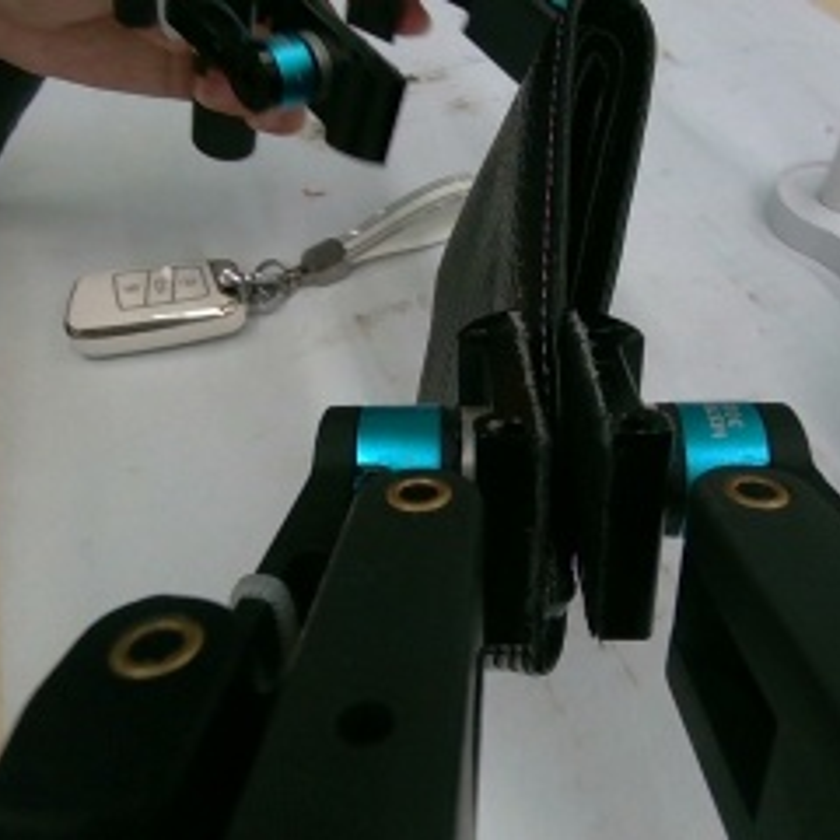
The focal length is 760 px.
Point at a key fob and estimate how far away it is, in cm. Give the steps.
Pixel: (141, 309)
Opposite edges: (63, 319), (237, 298)
Apparent size = √((237 − 63)² + (319 − 298)²) = 175 px
Physical size ≈ 6.5 cm
Depth = focal length × physical size / apparent size = 760 × 6.5 / 175 = 28.2 cm
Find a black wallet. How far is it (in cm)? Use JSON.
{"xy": [526, 274], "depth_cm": 11.1}
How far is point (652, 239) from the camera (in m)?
0.34
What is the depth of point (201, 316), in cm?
28.9
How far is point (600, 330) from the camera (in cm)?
10.8
